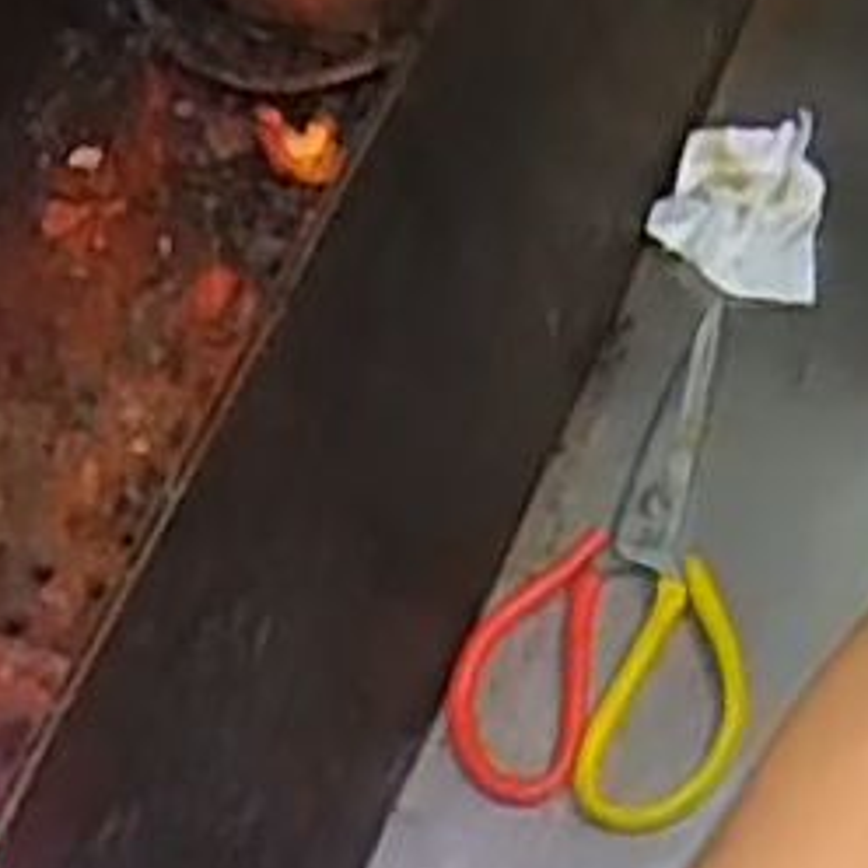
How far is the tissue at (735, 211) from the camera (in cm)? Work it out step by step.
Edges: (735, 125), (735, 304)
True span across the line of sight ~ 7.7 cm
Apparent span = 304 - 125 = 179 px
Focal length ~ 2020 px
Depth = focal length * true span / apparent span = 2020 * 7.7 / 179 = 86.9 cm
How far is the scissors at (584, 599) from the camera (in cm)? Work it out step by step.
Edges: (723, 341), (441, 732)
True span across the line of sight ~ 19.3 cm
Apparent span = sqrt((723 - 441)**2 + (732 - 341)**2) = 482 px
Depth = focal length * true span / apparent span = 2020 * 19.3 / 482 = 80.9 cm
